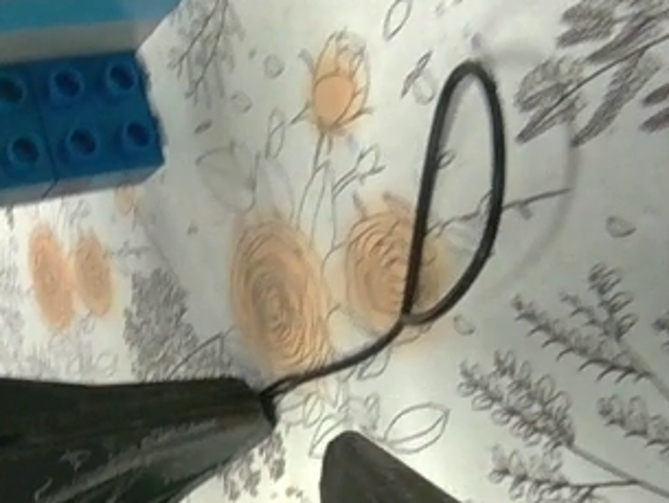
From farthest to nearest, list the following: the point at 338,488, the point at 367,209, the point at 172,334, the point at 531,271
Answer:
the point at 172,334, the point at 367,209, the point at 531,271, the point at 338,488

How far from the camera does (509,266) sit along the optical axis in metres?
0.169

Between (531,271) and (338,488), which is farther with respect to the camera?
(531,271)

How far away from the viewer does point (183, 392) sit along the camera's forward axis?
8.75 inches

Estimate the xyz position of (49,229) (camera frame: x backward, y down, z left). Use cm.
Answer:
(-33.2, -0.8, 10.2)

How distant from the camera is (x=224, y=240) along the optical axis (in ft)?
0.787

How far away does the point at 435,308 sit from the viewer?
184 mm

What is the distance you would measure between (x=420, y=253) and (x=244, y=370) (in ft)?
0.248

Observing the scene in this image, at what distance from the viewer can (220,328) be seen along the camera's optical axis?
0.249 m

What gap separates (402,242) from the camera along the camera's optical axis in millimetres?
188

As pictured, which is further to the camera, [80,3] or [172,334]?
[172,334]

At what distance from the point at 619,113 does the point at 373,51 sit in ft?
0.174

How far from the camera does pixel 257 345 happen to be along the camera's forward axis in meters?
0.236

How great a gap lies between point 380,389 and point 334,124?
2.18 inches

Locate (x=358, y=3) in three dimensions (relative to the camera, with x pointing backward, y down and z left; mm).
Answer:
(-187, -46, -3)

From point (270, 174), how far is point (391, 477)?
0.363ft

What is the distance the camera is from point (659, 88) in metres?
0.143

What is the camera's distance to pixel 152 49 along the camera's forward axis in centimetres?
25.1

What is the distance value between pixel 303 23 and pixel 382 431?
0.086 metres

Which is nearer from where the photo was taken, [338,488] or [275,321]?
[338,488]

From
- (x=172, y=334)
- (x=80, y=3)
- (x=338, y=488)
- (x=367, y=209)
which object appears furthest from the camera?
(x=172, y=334)

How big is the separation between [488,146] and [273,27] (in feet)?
0.207

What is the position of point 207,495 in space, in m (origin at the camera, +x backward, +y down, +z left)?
(-0.272, 0.071, 0.037)
